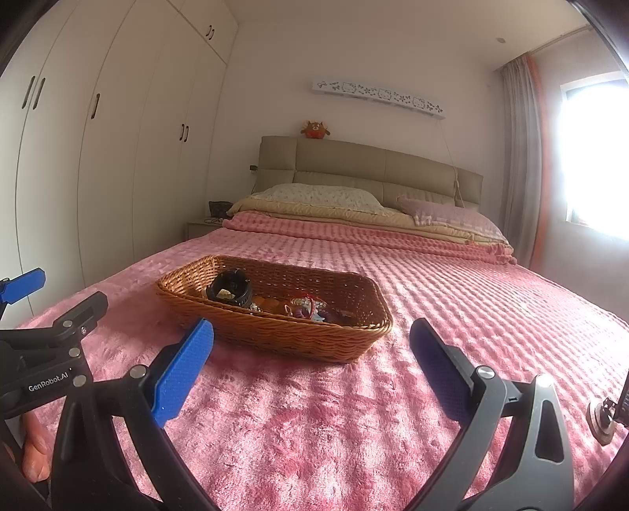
Prompt: From this vantage point, how far off is the surface at (131,232) in m?
Response: 1.09 meters

Prompt: From where this photo was taken, how far away is the surface at (237,435) in m?
Response: 0.15 meters

Prompt: how far is the surface at (292,129) from the surface at (426,155) in real life
(in m)
Response: 1.15 meters

Prompt: depth from camera for the surface at (426,155)
(in m)
Response: 1.79 meters

Prompt: Which object, the surface at (422,171) or the surface at (177,140), has more distance to the camera?
Response: the surface at (422,171)

Prompt: Not the pixel distance, the real one: how far is the surface at (237,435) from the surface at (131,232) in m?
Response: 1.39 meters

